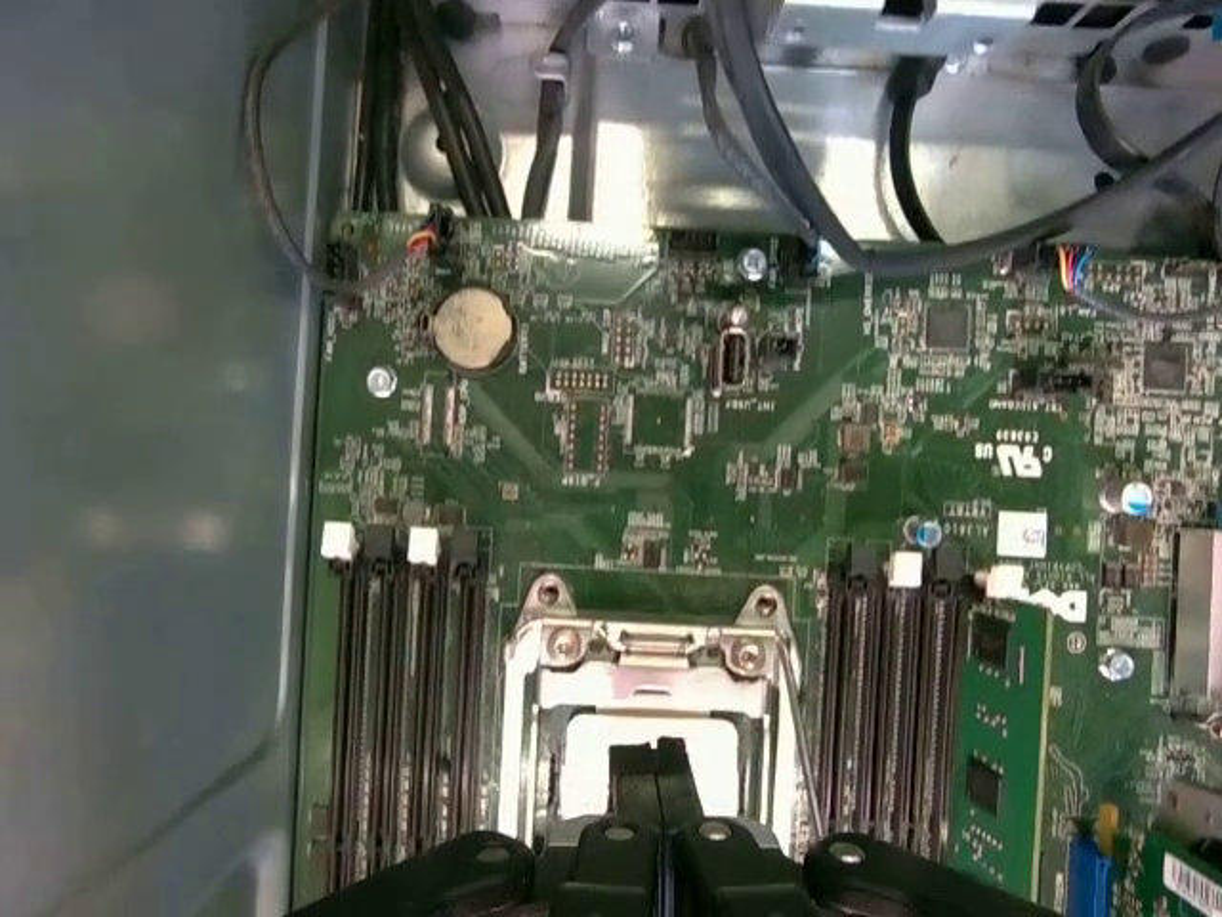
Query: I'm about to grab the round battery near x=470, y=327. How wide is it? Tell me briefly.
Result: To fit around the round battery near x=470, y=327, the fingers should spread 20 mm.
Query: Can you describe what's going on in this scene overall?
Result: A black gripper reaches in from the bottom edge over a green circuit board inside a metal case. Near the gripper is a metal-framed processor socket with rows of dark memory slots on either side. Dark cables run across the metal area at the top, and a smooth grey-green panel fills the left side.
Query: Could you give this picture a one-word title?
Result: Motherboard
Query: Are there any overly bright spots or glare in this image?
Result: Yes, on the shiny metal parts
